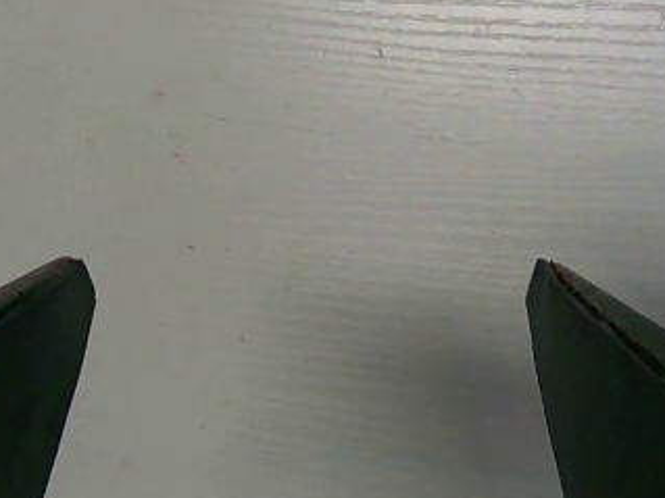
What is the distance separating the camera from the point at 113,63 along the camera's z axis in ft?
0.902

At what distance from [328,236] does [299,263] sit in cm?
1.4

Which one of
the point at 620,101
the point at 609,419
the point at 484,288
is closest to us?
the point at 609,419

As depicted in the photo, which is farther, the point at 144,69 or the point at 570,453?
the point at 144,69

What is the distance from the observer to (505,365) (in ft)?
0.804

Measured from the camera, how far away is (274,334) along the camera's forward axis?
0.884ft

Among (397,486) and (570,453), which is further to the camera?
(397,486)

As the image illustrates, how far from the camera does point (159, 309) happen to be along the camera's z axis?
0.928 feet

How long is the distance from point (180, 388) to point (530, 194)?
136 mm

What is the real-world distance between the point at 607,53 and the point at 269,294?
5.01 inches

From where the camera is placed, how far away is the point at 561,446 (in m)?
0.132

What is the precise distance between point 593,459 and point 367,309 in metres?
0.144

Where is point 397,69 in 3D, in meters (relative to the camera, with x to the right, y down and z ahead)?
(0.019, -0.054, 0.243)

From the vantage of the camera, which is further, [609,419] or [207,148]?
[207,148]

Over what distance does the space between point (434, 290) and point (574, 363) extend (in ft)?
0.409

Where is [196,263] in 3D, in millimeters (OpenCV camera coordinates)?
(-45, 5, 275)

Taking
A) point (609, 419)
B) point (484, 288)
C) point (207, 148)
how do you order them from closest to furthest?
point (609, 419)
point (484, 288)
point (207, 148)

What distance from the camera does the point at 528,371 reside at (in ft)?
0.797

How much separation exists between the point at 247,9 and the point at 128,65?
1.87 inches

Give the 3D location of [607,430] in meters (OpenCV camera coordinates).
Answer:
(0.037, 0.024, 0.110)

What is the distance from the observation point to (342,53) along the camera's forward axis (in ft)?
0.811

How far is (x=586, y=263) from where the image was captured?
0.232m

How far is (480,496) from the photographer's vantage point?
0.833 ft
